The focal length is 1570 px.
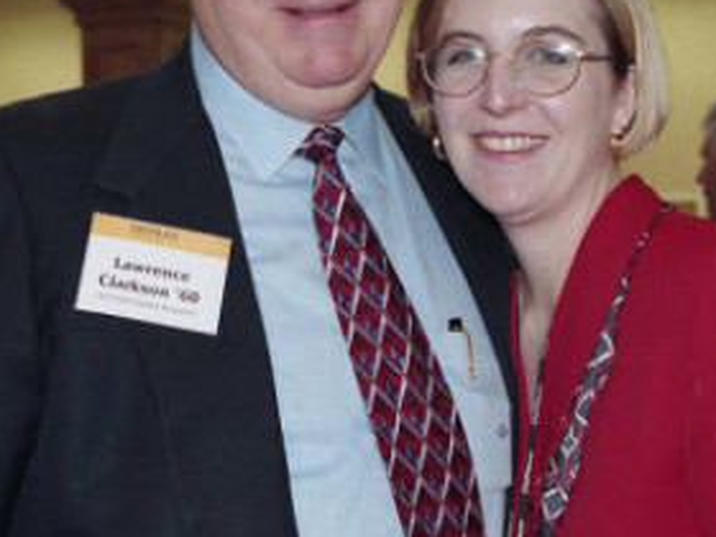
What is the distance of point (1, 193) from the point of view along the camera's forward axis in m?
1.49

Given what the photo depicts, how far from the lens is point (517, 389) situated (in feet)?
5.67

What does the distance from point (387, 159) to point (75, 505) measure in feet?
1.94

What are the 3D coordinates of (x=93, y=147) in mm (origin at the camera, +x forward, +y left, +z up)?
(1563, 264, 121)

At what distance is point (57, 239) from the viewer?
149 centimetres

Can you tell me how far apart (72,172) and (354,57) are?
1.16ft

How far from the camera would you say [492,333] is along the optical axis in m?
1.78

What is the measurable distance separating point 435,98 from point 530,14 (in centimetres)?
14

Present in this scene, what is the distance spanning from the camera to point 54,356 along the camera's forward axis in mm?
1476

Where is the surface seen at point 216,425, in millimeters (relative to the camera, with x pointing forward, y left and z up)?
(1472, 133, -147)

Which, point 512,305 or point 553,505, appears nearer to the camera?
point 553,505

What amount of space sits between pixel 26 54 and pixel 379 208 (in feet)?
45.0

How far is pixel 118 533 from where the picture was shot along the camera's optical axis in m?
1.45

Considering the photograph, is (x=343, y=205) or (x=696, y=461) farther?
(x=343, y=205)

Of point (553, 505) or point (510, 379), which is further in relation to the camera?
point (510, 379)

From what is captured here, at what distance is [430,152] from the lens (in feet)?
6.34

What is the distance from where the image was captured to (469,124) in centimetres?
163

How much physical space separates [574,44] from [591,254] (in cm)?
23

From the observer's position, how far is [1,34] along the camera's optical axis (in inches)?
591

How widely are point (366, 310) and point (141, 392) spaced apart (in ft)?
0.87

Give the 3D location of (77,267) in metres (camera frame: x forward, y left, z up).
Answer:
(1.49, 0.27, 0.00)
